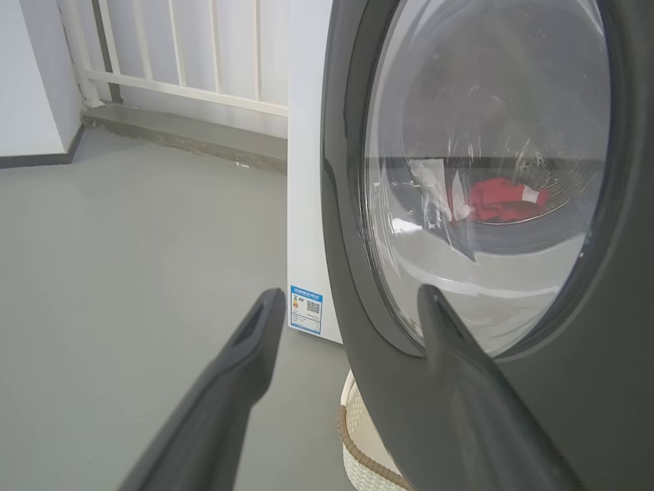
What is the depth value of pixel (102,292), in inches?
~31.6 in

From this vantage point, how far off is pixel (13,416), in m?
~0.546 m

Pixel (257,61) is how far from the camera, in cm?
~129.5 cm

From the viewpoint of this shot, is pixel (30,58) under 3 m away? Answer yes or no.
yes

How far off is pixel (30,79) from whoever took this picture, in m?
~1.241 m

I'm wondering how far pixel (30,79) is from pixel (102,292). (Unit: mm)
~972 mm

